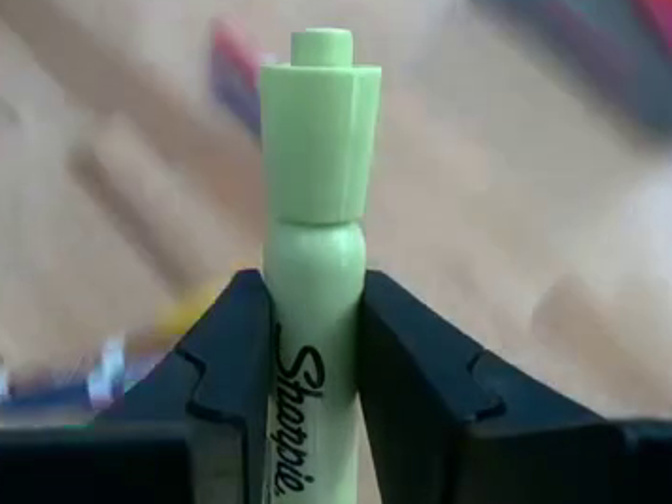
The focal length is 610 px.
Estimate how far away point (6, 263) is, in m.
0.338
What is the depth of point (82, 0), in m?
0.410
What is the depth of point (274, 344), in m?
0.097
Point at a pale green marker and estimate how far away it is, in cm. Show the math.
Location: (318, 89)
Endpoints: (265, 279), (363, 279)
Apparent size = 363 - 265 = 98 px
Actual size ~ 1.5 cm
Depth = focal length * actual size / apparent size = 610 * 1.5 / 98 = 9.3 cm
